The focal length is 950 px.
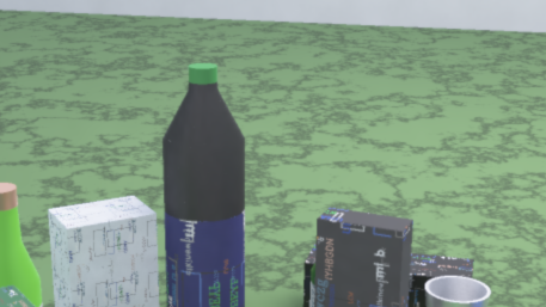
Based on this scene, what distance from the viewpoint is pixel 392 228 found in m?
0.94

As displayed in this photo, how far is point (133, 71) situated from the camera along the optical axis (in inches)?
98.71

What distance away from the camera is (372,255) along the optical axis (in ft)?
3.13

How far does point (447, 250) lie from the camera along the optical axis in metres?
1.33

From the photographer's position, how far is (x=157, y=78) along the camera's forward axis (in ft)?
7.95

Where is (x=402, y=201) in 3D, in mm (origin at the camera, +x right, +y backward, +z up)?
(207, -1532, -77)

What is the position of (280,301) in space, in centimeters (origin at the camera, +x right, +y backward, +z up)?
(0.9, -116.6, -18.2)

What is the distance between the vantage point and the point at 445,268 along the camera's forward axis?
3.619 feet

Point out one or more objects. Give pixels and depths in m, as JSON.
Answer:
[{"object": "box", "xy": [106, 277], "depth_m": 0.984}]

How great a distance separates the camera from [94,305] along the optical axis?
3.231ft

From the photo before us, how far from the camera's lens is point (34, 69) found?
2512mm
